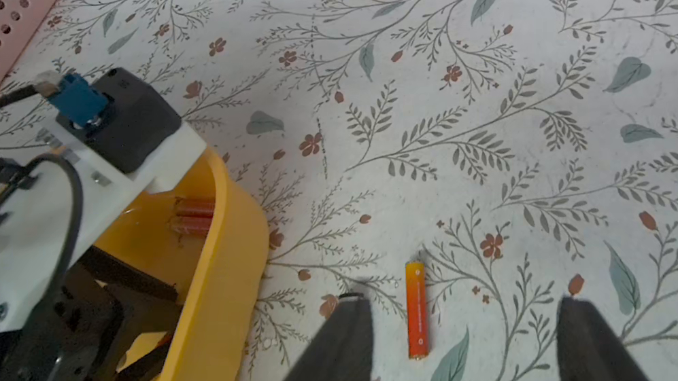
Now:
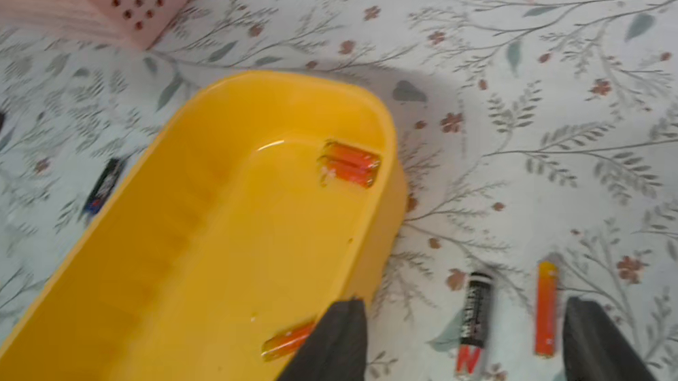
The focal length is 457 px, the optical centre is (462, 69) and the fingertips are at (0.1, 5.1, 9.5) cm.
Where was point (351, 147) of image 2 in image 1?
[198, 200]
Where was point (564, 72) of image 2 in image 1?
[416, 66]
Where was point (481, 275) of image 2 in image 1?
[350, 294]
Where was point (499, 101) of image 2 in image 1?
[357, 110]
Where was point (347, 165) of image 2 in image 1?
[199, 218]
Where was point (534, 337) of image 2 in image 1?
[408, 340]
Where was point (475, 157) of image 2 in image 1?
[337, 174]
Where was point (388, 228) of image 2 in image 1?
[244, 275]
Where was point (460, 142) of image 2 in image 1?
[320, 163]
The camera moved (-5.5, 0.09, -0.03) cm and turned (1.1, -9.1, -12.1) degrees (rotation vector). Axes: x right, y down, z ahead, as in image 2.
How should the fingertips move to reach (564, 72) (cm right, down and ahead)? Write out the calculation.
In image 1: (416, 66)
Lens distortion: small
Corrected for the turn = (416, 66) rotated by (-1.1, 9.1, 12.1) degrees = (489, 73)
Disparity in x = 489 - 564 = -75 px
Pixels from centre = 489 - 462 = 27 px
Depth = (focal length · move right - pixels from centre · move ahead) / disparity = (457 · (-5.5) - 27 · (-0.03)) / (-75) = (-2513.5 - (-0.81)) / (-75) = -2512.69 / (-75) = 33.5 cm
Right of the camera = (x - centre x) · depth / focal length = (564 - 462) · 33.5 / 457 = 7.5 cm
Down from the camera = (y - centre y) · depth / focal length = (72 - 69) · 33.5 / 457 = 0.2 cm
From the fingertips = (right, down, depth) - fingertips = (7.5, 0.2, 33.5) - (0.1, 5.1, 9.5) = (7.4, -4.9, 24.0) cm
If I closed now, would that point be between the fingertips? no
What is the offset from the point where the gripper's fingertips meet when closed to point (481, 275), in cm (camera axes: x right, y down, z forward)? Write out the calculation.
In image 1: (350, 294)
Lens distortion: small
Corrected for the turn = (350, 294) rotated by (-1.1, 9.1, 12.1) degrees = (379, 277)
Disparity in x = 379 - 481 = -102 px
Pixels from centre = 379 - 462 = -83 px
Depth = (focal length · move right - pixels from centre · move ahead) / disparity = (457 · (-5.5) - (-83) · (-0.03)) / (-102) = (-2513.5 - 2.49) / (-102) = -2515.99 / (-102) = 24.7 cm
Right of the camera ≈ 1.0 cm
Down from the camera ≈ 10.3 cm
From the fingertips = (right, down, depth) - fingertips = (1.0, 10.3, 24.7) - (0.1, 5.1, 9.5) = (0.9, 5.2, 15.2) cm
If I closed now, would that point be between the fingertips? no
